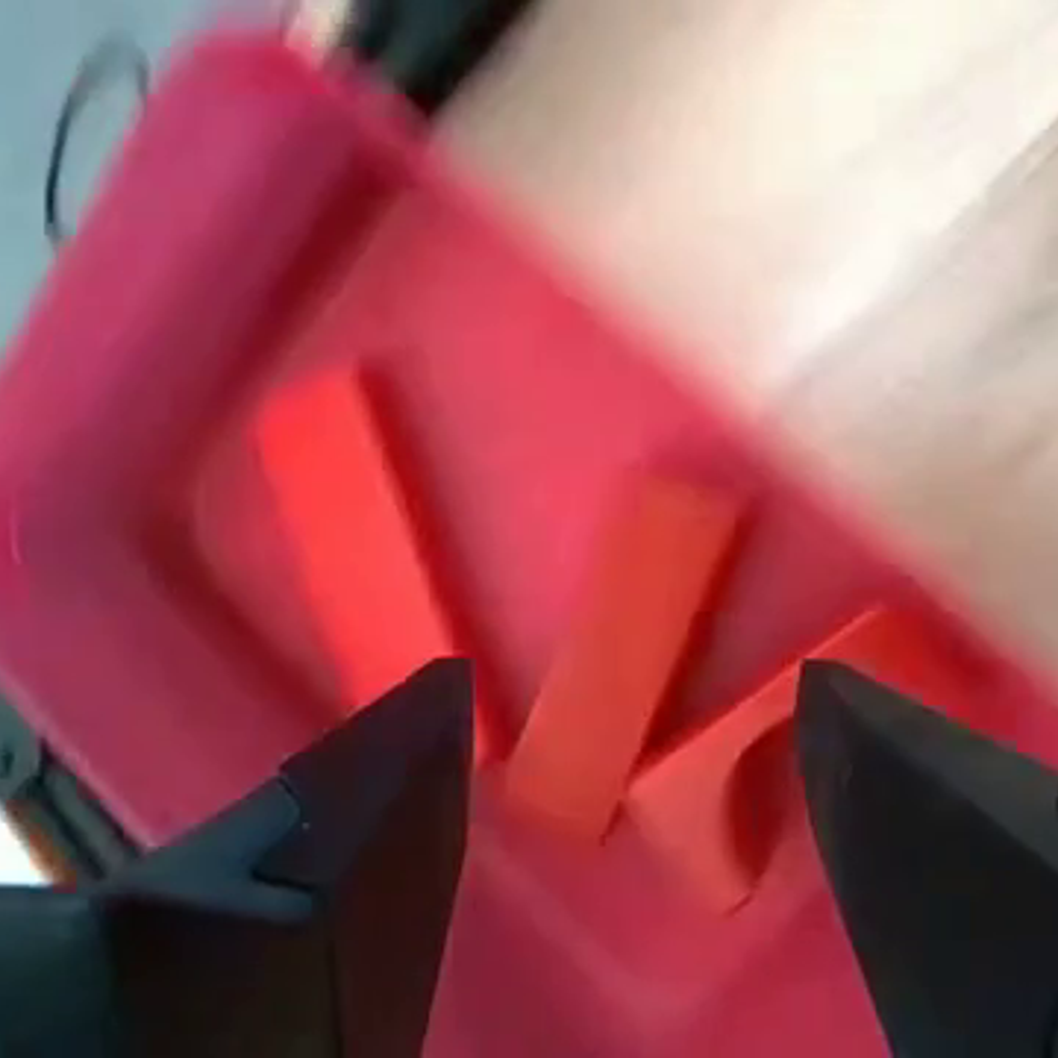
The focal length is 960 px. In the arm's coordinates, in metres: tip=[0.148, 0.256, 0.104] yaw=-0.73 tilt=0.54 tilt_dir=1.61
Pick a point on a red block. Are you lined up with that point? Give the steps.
Red block: pixel (642, 606)
Where the gripper would land: (780, 642)
Offset right in the picture ≈ -0.026 m
Offset up in the picture ≈ 0.008 m
Picture right, in the arm's axes = (cos(yaw), sin(yaw)) = (cos(-0.73), sin(-0.73)) = (0.745, -0.667)
Picture up, in the arm's axes = (-sin(yaw), cos(yaw)) = (0.667, 0.745)
Move = offset right × picture right + offset up × picture up = -0.026 × (0.745, -0.667) + 0.008 × (0.667, 0.745) = (-0.014, 0.023) m
New position = tip + move = (0.148, 0.256) + (-0.014, 0.023) = (0.134, 0.279) m
Distance to move = √((-0.014)² + 0.023²) = 0.027 m
Lined up (within 0.02 m)? 0.027 ≥ 0.02, so no
